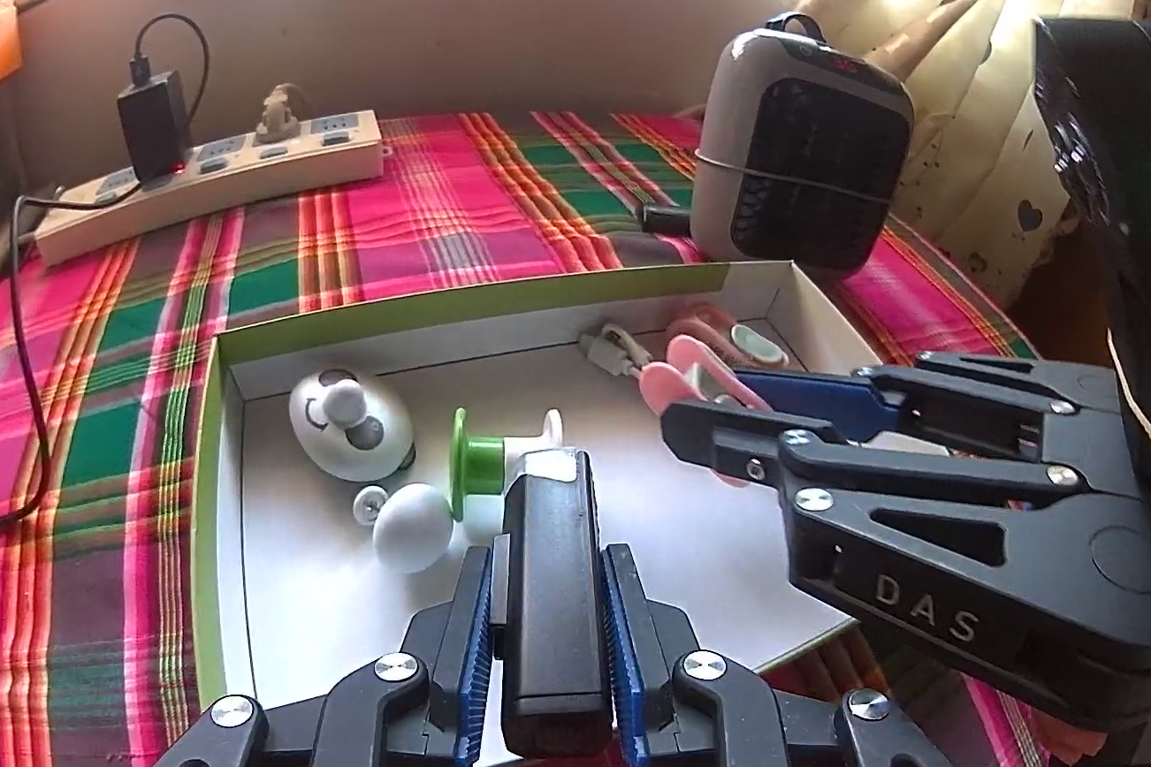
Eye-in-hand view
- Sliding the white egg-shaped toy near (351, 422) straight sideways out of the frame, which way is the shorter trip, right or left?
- left
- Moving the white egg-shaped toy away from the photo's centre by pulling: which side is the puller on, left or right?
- left
